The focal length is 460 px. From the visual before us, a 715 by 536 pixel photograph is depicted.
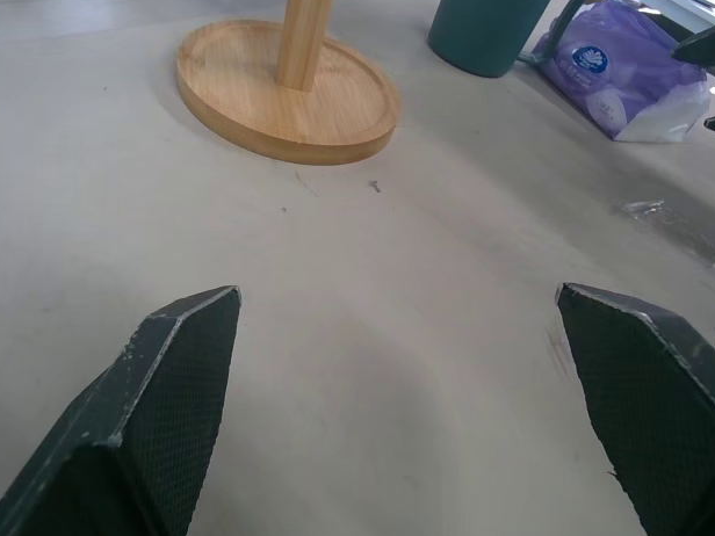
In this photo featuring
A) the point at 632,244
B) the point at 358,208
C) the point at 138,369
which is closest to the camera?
the point at 138,369

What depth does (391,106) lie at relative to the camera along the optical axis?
0.867 ft

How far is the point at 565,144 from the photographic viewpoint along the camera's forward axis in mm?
319

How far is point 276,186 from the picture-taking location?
204 millimetres

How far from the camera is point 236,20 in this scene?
0.272 meters

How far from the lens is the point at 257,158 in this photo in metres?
0.213

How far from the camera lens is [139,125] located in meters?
0.203

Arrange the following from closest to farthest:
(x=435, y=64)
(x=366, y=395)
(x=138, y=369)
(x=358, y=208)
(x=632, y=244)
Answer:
(x=138, y=369), (x=366, y=395), (x=358, y=208), (x=632, y=244), (x=435, y=64)

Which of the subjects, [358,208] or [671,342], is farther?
[358,208]

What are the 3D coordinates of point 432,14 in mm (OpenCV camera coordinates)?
(67, -228, 411)

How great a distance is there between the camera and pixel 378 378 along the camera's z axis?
0.494ft

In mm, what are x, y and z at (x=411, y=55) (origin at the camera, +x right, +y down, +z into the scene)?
(40, -160, 344)

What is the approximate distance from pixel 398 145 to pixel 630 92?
20.7 cm

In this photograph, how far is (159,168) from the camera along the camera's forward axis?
0.189 metres

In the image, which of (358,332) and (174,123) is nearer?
(358,332)

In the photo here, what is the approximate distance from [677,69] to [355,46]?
23.0 cm

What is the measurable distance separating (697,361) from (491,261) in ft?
0.491

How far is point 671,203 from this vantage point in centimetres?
30.4

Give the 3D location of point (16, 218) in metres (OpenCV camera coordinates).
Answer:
(-0.113, -0.016, 0.151)

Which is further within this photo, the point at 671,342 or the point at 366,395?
the point at 366,395

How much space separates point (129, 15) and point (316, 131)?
0.139 m

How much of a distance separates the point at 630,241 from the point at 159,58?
0.277 metres

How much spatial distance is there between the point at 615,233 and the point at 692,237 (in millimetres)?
64
